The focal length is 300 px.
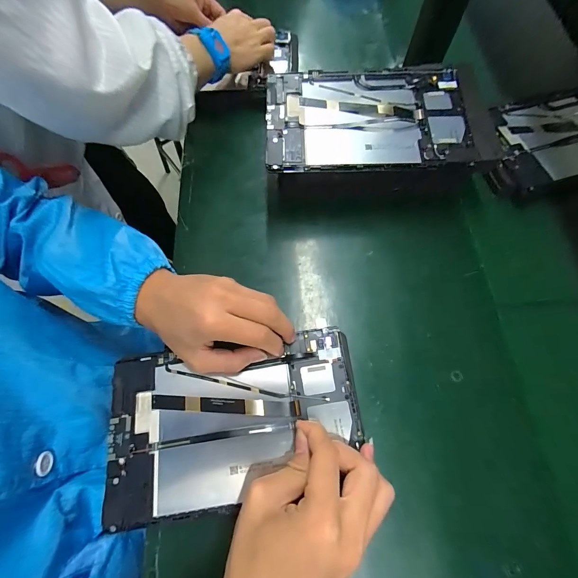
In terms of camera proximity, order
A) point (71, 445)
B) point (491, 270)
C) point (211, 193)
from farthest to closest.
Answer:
point (211, 193)
point (491, 270)
point (71, 445)

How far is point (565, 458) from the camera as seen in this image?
29.0 centimetres

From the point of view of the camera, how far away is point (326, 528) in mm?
189

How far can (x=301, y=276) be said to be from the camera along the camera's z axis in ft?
1.213

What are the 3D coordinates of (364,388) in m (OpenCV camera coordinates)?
(0.081, 0.108, 0.320)

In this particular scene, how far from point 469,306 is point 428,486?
0.197 metres

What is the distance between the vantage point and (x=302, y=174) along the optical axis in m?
0.337

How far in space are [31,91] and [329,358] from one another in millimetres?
379

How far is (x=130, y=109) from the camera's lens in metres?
0.300

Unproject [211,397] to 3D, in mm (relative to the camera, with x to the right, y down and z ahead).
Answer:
(-79, 109, 298)

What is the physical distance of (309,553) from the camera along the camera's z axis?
0.609 feet

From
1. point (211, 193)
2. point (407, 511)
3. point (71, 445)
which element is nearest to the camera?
point (407, 511)

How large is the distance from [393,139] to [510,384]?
304mm

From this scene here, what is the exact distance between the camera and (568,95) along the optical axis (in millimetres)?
443

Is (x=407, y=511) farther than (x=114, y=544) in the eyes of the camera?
No

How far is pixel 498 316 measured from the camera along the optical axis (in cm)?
34.8

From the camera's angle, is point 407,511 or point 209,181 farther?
point 209,181

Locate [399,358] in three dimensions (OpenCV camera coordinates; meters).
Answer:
(0.123, 0.077, 0.328)

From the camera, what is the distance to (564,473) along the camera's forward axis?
0.283 metres

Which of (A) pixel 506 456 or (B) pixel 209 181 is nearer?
(A) pixel 506 456

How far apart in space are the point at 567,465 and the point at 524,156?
37.3 cm

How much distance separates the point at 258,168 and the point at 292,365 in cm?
29.6

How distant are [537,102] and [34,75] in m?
0.628
